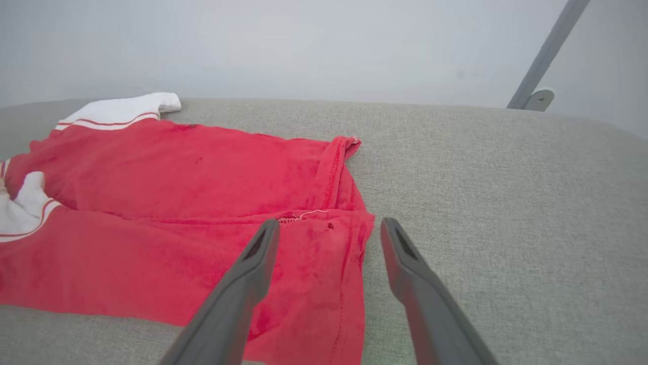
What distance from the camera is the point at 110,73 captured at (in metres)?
0.486

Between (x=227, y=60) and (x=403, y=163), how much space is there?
1.223ft

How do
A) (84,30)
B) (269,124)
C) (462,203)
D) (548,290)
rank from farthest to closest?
(84,30) → (269,124) → (462,203) → (548,290)

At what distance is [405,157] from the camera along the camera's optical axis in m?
0.259

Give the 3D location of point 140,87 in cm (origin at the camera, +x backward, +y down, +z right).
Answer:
(-50.5, -19.0, -37.4)

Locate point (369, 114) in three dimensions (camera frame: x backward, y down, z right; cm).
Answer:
(-31.4, -8.2, 5.9)

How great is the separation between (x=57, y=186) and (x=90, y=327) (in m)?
0.161

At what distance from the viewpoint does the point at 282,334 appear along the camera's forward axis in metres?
0.141

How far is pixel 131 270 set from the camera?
0.192 meters

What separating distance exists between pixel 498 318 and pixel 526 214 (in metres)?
0.098

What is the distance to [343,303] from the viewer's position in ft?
0.508

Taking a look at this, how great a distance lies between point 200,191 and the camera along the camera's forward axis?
236mm

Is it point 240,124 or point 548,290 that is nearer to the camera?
point 548,290

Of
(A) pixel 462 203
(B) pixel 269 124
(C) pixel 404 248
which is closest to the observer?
(C) pixel 404 248

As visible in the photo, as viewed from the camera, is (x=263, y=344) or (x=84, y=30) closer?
(x=263, y=344)

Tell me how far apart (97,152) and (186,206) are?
147 millimetres

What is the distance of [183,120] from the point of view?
1.077 feet

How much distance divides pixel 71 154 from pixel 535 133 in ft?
1.785

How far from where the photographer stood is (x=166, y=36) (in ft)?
1.375

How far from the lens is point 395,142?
0.903 feet

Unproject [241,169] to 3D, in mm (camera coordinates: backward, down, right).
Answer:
(-246, -10, -80)

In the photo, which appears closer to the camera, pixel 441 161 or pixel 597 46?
pixel 441 161

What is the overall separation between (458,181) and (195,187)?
252 millimetres
